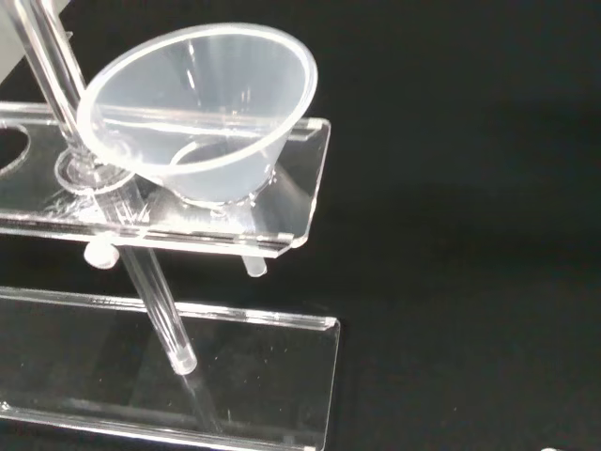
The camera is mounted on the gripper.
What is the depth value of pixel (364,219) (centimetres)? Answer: 47.5 centimetres
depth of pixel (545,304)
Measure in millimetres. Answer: 407 millimetres
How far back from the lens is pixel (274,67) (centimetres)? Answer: 23.2 centimetres
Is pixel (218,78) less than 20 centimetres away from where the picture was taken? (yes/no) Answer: No
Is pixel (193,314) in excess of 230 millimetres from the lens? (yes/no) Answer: Yes
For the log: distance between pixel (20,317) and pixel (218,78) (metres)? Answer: 0.277 metres
